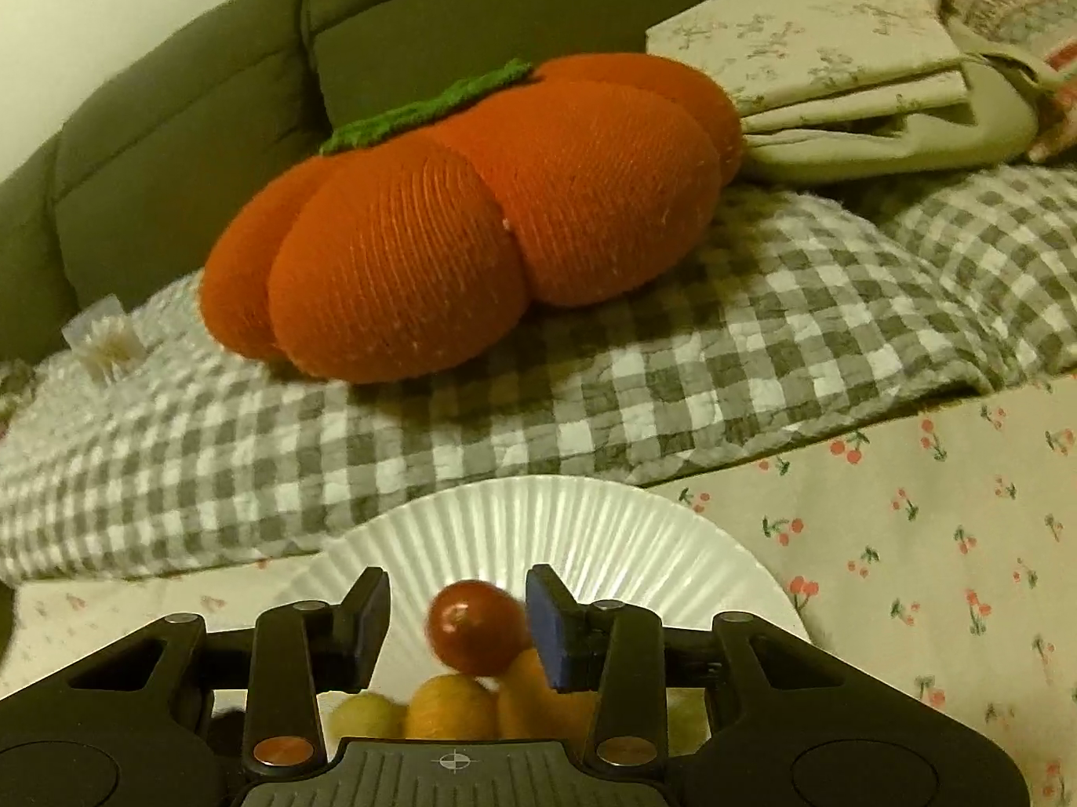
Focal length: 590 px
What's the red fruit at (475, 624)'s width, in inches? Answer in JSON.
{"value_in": 1.4}
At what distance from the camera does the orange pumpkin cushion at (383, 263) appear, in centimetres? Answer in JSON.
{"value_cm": 25.0}
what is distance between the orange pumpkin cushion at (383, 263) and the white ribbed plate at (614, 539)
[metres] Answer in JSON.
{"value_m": 0.152}
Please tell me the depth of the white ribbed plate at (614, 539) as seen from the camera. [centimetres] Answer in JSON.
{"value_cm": 21.2}
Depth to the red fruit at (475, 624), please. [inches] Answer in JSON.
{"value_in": 7.5}
